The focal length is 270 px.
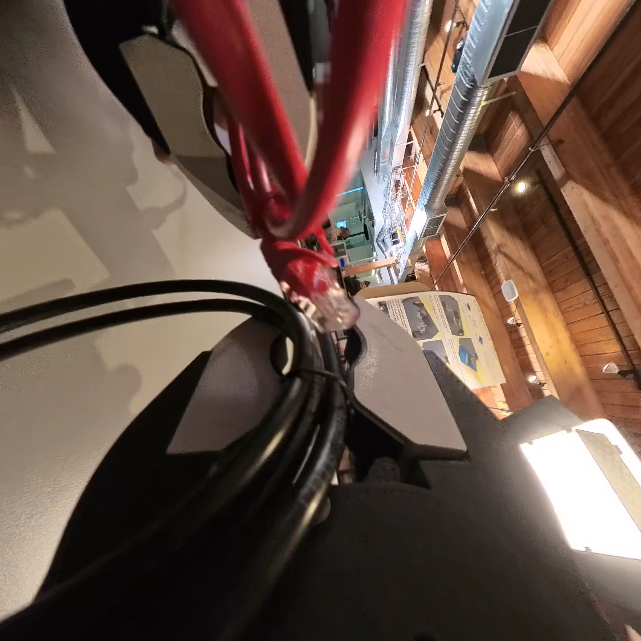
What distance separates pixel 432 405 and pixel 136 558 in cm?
7.0

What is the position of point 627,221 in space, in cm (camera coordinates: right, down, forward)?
(241.5, -78.2, 211.8)

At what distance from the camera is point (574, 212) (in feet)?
7.569

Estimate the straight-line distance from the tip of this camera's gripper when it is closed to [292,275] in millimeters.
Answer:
68

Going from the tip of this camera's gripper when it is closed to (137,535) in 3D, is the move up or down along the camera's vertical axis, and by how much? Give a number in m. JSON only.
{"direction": "down", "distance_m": 0.046}

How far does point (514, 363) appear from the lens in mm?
4219

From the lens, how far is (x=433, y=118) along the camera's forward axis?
15.735 feet

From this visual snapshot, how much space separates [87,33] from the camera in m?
0.109

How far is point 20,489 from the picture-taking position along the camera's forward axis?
0.089 meters

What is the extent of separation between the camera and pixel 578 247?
9.078 feet

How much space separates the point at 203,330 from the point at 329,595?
212 mm

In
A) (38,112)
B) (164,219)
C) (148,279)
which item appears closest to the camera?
(38,112)

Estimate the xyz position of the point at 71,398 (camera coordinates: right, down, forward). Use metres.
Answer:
(-0.103, 0.032, 0.111)

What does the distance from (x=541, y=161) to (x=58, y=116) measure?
4.170 meters

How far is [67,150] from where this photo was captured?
0.447 feet

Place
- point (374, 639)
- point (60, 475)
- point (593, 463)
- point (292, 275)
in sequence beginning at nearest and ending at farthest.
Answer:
point (374, 639)
point (292, 275)
point (60, 475)
point (593, 463)

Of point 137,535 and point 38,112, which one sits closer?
point 137,535

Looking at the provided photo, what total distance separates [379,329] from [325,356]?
2.8 cm

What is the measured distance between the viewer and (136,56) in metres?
0.113

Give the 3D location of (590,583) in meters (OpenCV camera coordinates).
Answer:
(0.508, 0.494, 0.506)

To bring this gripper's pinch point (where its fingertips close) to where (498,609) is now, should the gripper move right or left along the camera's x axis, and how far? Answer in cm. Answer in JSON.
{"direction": "right", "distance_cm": 2.7}

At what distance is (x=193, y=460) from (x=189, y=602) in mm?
26

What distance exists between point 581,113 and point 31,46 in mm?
3744

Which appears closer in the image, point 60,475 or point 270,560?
point 270,560

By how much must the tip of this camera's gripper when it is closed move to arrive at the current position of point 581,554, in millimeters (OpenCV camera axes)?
(530, 481, 400)

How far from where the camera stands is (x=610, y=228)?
212.7cm

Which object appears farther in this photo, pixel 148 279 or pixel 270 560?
pixel 148 279
